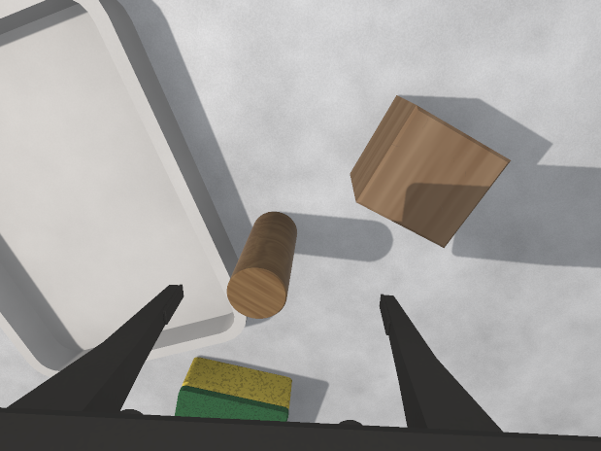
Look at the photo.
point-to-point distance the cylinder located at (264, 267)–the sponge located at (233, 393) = 132mm
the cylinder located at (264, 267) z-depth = 166mm
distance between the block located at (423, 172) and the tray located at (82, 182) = 193mm
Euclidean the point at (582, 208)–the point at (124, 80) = 259mm
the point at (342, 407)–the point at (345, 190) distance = 177mm
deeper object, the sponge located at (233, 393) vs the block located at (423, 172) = The sponge
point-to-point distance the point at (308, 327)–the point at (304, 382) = 52mm
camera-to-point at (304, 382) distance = 282mm
